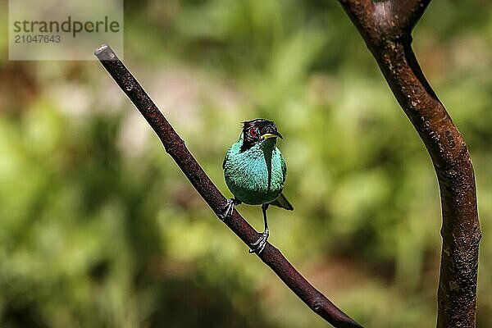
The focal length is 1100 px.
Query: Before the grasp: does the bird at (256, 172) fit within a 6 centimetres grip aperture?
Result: Yes.
